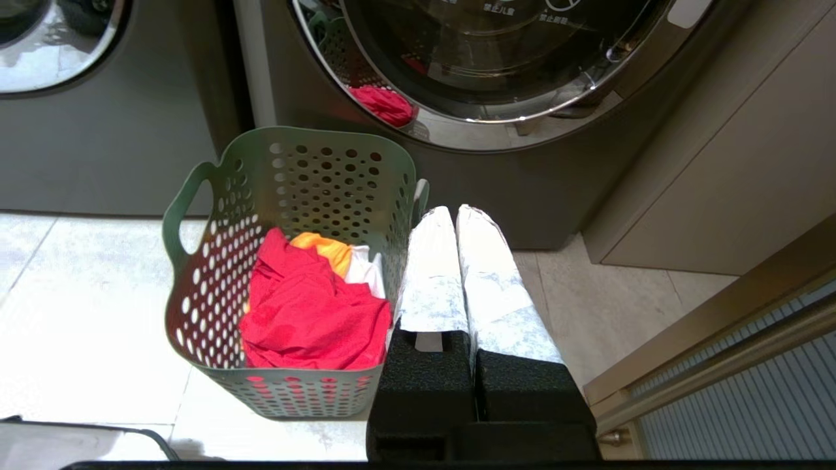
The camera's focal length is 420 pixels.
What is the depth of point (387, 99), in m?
0.618
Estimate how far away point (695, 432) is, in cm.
52.7
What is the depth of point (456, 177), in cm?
74.9
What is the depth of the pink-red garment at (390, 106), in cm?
61.3
